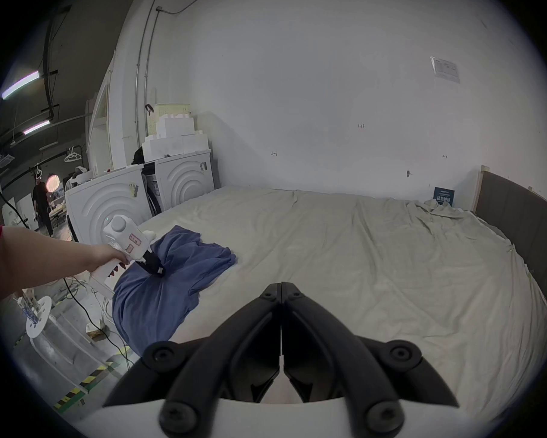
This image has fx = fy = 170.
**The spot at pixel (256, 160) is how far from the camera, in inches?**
53.6 in

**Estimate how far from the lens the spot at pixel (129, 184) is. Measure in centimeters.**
82.0 cm

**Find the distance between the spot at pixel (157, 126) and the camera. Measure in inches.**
39.9 in

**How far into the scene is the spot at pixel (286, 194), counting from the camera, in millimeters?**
1092 mm

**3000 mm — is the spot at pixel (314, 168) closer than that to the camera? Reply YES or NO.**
YES

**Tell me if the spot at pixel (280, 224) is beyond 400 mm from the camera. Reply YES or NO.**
YES

